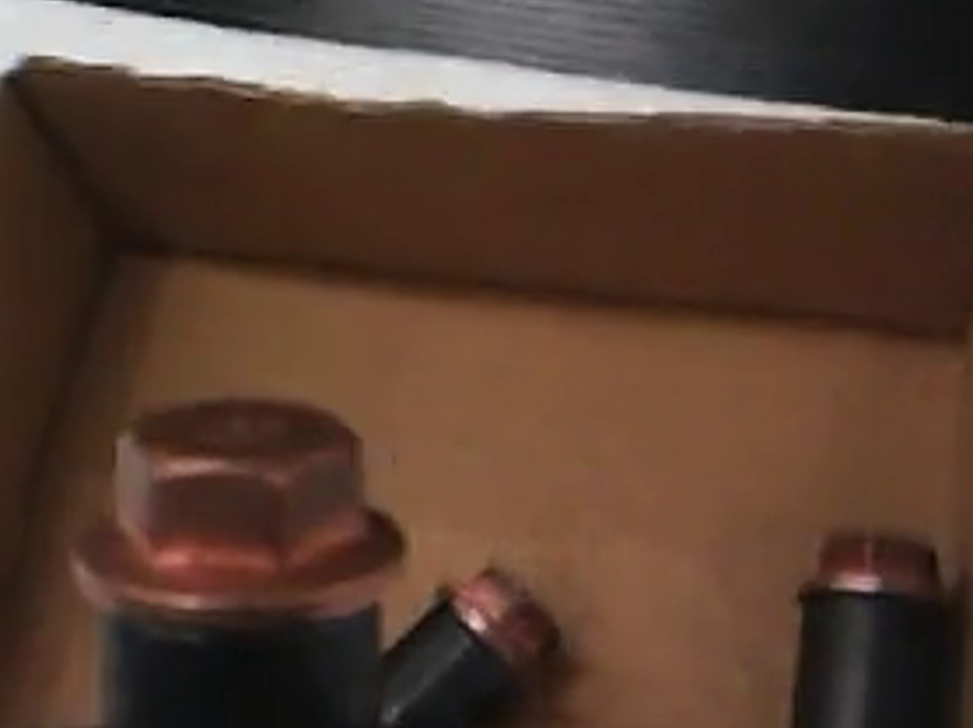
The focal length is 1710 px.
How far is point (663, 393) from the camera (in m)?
0.259
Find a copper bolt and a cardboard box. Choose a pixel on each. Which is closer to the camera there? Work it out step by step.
Copper bolt: at (243, 519), depth ≈ 10.1 cm
Cardboard box: at (631, 355), depth ≈ 26.3 cm
Depths: 10.1 < 26.3
Closer: copper bolt
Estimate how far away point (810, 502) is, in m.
0.249
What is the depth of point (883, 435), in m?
0.251
